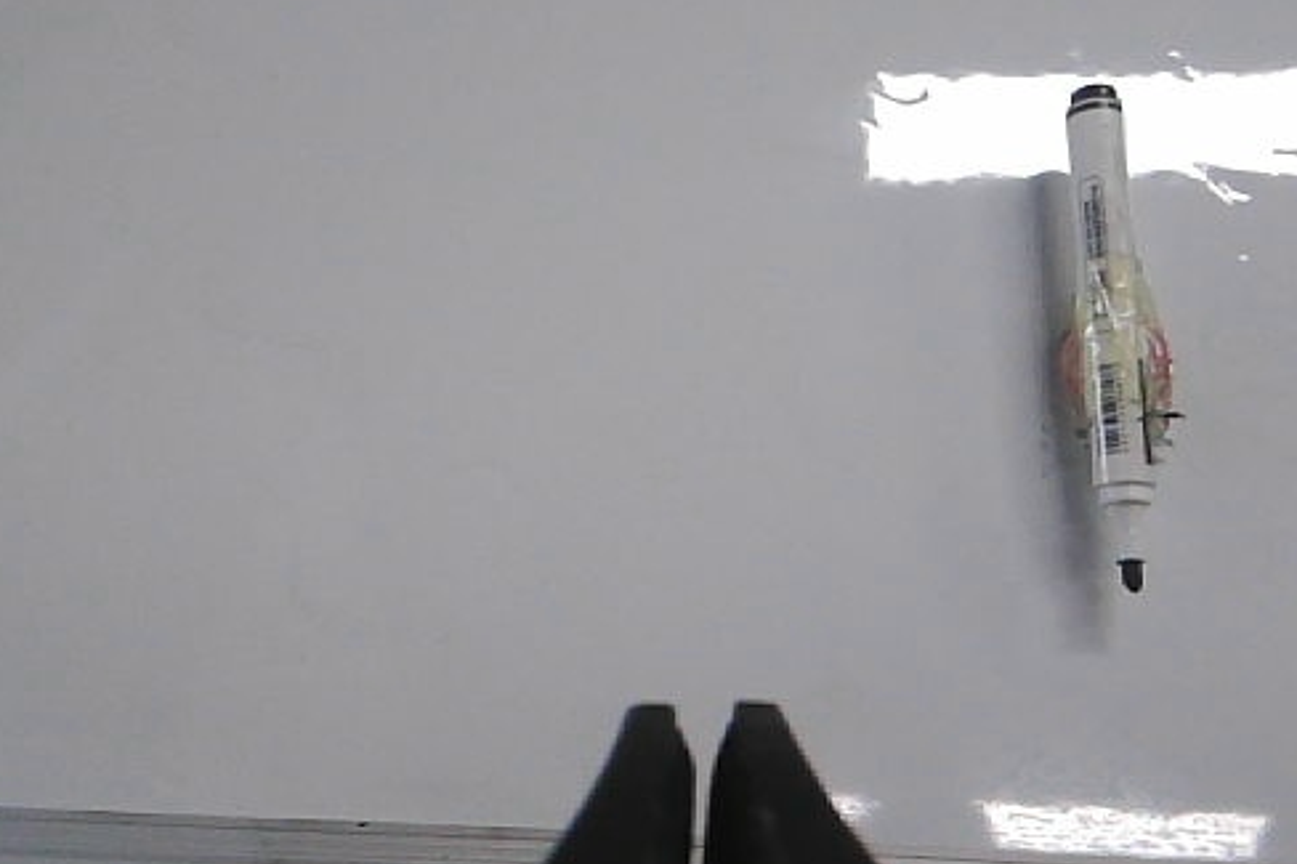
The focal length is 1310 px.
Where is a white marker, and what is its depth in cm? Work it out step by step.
Position in the image: (1114, 352)
Endpoints: (1084, 89), (1142, 572)
Apparent size = √((1142 − 1084)² + (572 − 89)²) = 486 px
Actual size ≈ 13.2 cm
Distance = focal length × actual size / apparent size = 1310 × 13.2 / 486 = 35.6 cm
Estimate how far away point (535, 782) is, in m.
0.324
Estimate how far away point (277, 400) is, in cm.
35.6
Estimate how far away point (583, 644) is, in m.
0.335
